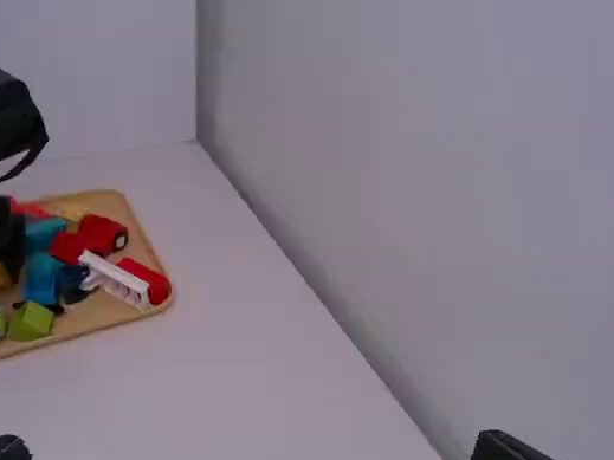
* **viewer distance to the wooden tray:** 537 millimetres
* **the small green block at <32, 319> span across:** 39 millimetres
